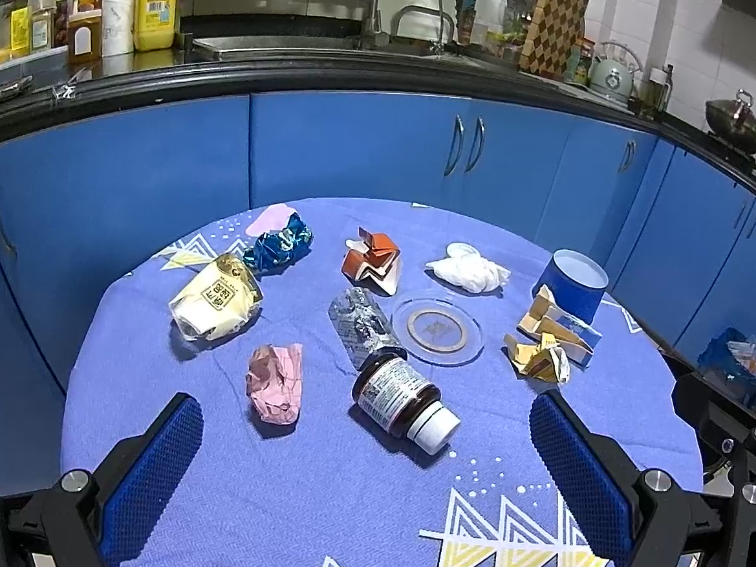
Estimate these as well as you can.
Which image direction, left or right, takes a centred tool toward the blue round tub at column 572, row 285? Return JSON. Answer: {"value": "right"}
If a fog effect that thickens with distance were added to this image, which of the brown pill bottle at column 404, row 401 or the white tissue at column 467, row 270 would look more washed out? Return JSON. Answer: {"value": "the white tissue"}
As the camera sees it, on which side, right or left, is the cream packet at column 215, row 304 free to be touched without a sideways swipe also catching the silver wrapper at column 361, row 323? Return JSON. Answer: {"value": "left"}
